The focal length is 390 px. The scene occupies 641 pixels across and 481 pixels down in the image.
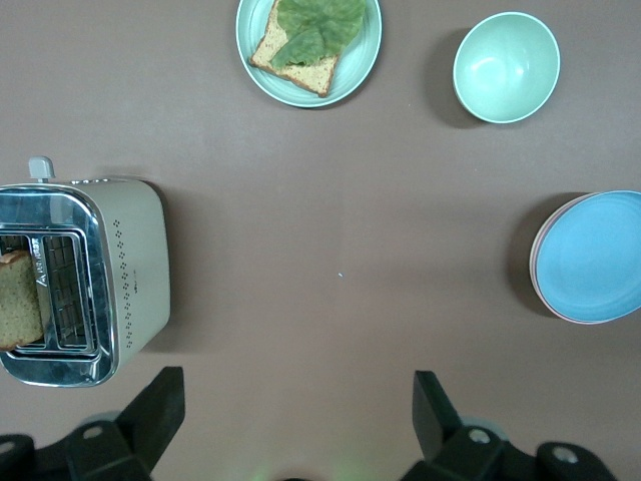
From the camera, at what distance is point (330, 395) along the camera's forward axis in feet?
2.157

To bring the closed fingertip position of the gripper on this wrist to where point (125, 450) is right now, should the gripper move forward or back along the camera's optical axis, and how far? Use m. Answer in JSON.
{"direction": "back", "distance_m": 0.063}

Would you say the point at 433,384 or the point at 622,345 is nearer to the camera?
the point at 433,384

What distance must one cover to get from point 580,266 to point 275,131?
19.57 inches

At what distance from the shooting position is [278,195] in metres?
0.591

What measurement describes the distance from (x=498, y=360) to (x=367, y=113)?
44.5 centimetres

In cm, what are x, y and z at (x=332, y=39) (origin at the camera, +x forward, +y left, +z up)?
(51.8, -1.1, 27.5)

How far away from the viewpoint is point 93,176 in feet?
1.955

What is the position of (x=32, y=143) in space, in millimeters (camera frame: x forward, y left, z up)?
(589, 446, 155)

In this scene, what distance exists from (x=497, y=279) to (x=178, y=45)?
0.589 meters

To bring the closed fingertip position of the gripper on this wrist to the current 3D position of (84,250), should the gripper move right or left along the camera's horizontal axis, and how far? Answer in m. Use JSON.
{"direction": "left", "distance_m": 0.263}

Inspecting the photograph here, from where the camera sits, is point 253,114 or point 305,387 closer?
point 253,114

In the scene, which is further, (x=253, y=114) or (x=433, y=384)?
(x=253, y=114)

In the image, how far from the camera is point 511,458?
10.2 cm

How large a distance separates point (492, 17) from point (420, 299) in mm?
399

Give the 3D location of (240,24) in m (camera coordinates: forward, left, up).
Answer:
(0.529, 0.114, 0.302)

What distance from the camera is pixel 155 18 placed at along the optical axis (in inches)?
21.47

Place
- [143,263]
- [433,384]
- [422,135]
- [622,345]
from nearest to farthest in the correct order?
[433,384], [143,263], [422,135], [622,345]

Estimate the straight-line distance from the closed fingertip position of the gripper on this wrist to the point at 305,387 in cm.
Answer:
52.4

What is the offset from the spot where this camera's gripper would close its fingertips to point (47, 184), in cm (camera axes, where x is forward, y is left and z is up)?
(26.7, 29.9, 12.9)

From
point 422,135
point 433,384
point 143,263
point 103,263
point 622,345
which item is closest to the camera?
point 433,384

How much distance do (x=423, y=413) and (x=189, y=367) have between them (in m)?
0.603

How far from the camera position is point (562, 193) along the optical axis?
0.573 metres

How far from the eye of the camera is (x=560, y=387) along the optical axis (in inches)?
25.11

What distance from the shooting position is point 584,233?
56.8cm

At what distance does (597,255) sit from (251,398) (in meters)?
0.594

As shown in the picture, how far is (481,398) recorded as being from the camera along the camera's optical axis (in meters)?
0.648
